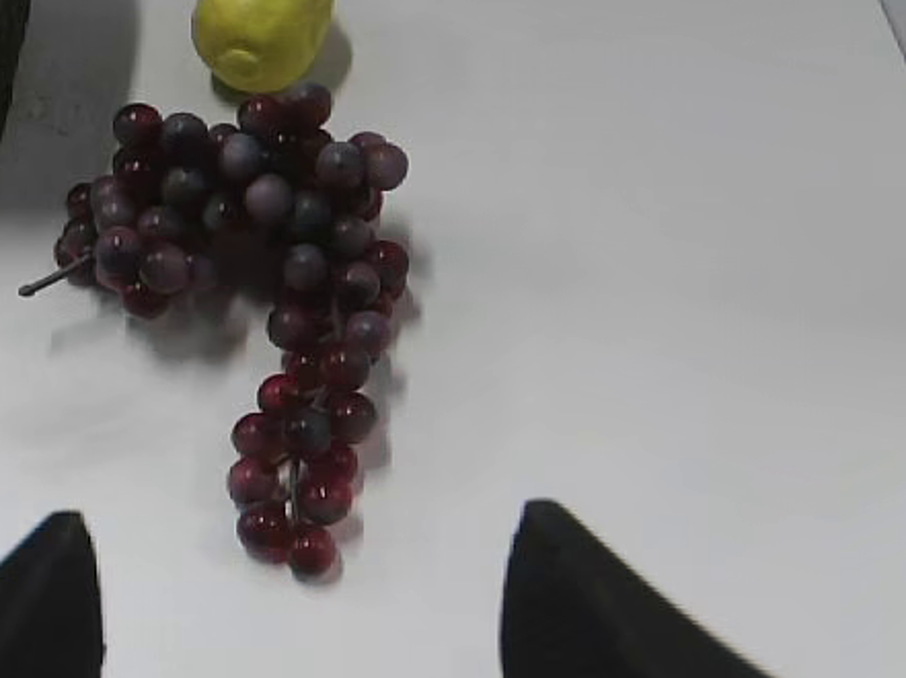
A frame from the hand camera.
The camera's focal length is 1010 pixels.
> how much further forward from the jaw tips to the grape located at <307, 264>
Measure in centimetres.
30.3 cm.
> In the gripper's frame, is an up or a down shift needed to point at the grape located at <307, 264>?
Down.
